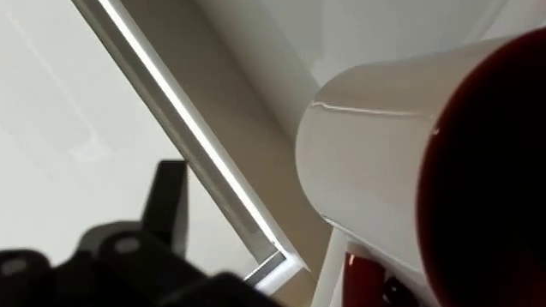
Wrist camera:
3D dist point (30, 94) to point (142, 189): 25 cm
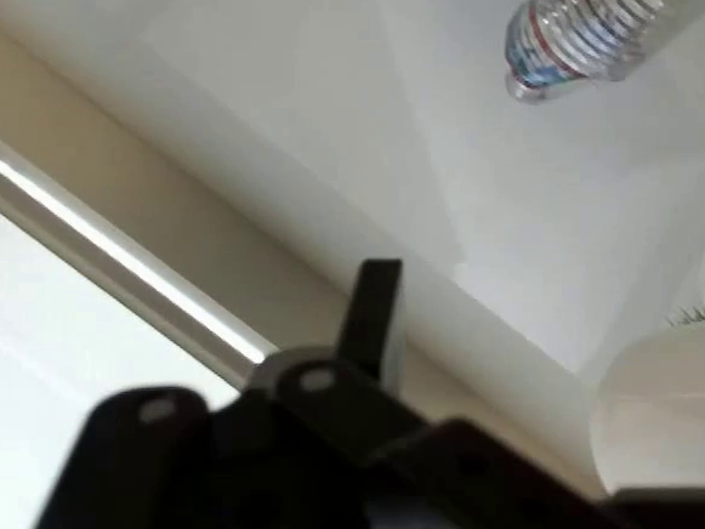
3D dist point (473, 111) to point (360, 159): 19 cm
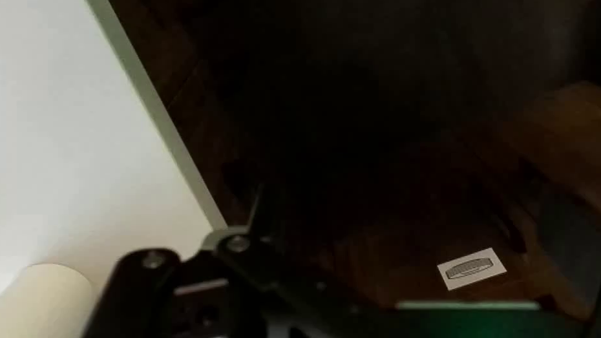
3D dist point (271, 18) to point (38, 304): 93 cm
